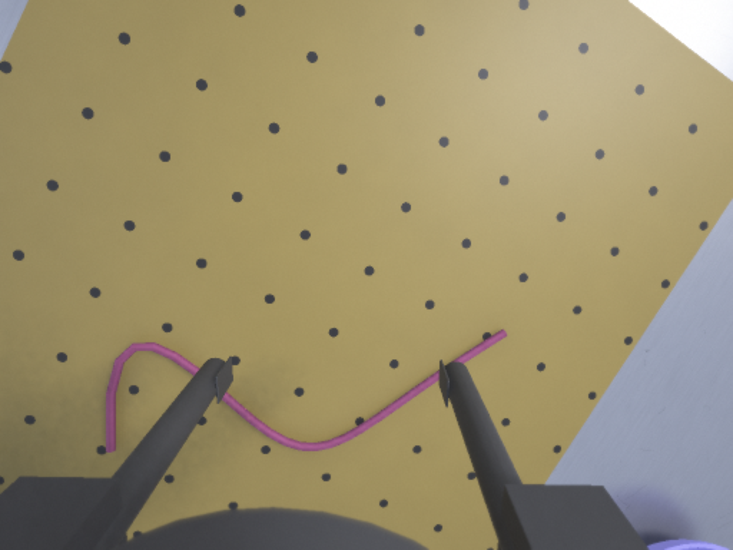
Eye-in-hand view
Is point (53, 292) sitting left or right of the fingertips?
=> Left.
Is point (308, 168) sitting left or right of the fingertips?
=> Left.
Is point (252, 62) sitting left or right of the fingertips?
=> Left.
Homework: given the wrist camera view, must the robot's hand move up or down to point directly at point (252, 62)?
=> I'd say up.
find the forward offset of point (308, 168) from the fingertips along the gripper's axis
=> Roughly 4.0 in.
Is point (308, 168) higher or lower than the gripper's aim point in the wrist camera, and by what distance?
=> Just 2.6 in up.
